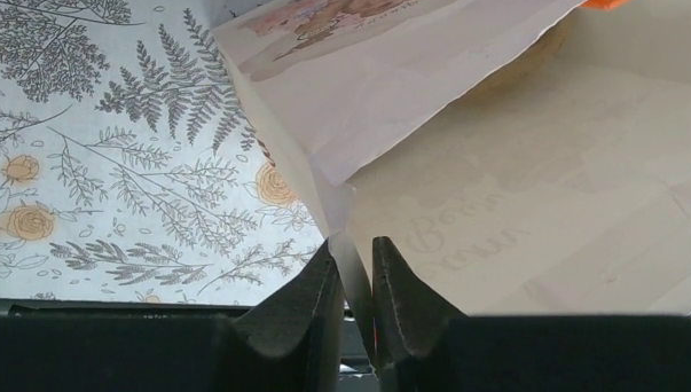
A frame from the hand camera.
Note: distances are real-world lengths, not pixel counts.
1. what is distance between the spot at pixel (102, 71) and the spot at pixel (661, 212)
about 332 millimetres
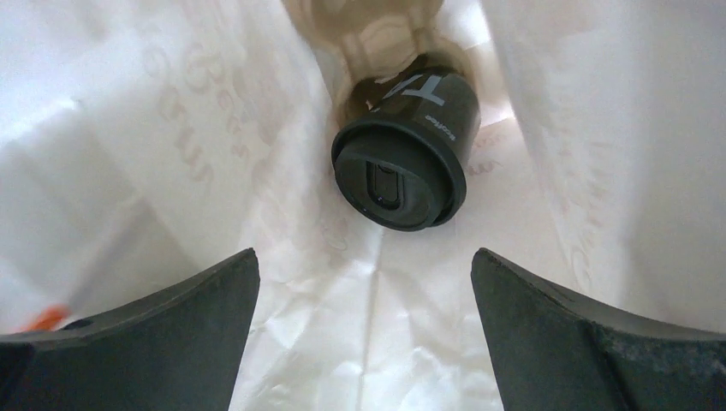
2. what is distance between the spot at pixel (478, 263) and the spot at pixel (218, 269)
about 92 millimetres
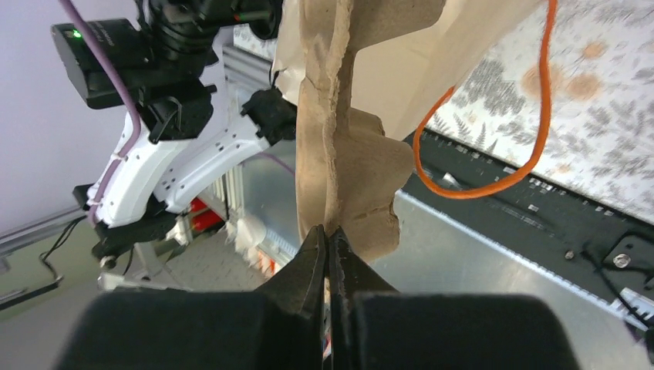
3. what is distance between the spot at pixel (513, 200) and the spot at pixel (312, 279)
about 466 millimetres
